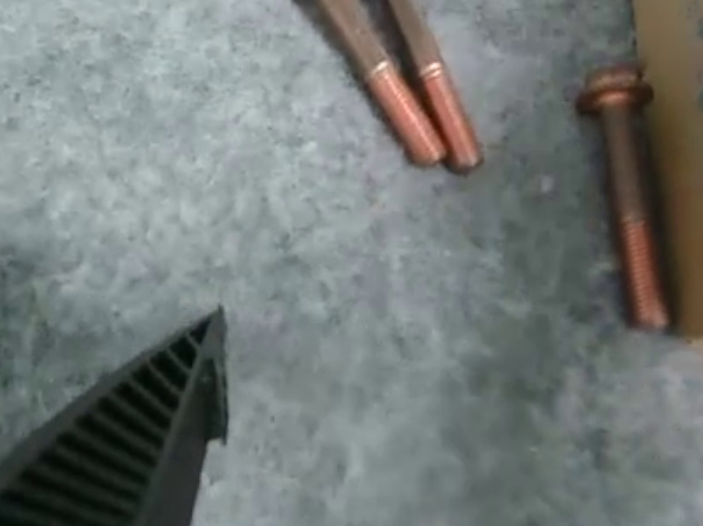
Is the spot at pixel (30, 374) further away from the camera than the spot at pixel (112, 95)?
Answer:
No
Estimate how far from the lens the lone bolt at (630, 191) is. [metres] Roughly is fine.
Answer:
0.23
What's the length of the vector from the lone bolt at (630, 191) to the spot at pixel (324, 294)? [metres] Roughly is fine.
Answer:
0.09
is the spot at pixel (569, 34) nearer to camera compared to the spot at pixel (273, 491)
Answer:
No
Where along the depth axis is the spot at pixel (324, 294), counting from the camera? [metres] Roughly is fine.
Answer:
0.20
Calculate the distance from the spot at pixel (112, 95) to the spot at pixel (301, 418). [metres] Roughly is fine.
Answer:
0.10
